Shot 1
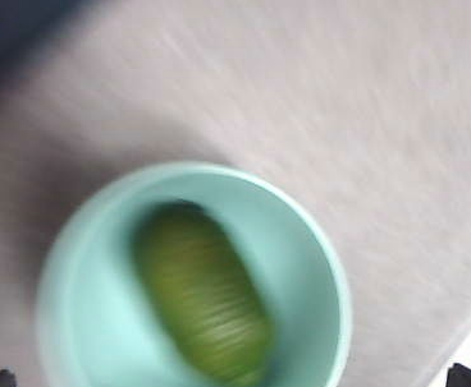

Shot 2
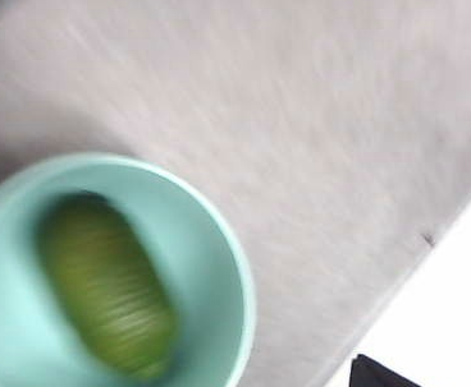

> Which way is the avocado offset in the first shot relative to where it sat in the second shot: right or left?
right
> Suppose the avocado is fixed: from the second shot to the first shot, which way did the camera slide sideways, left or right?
left
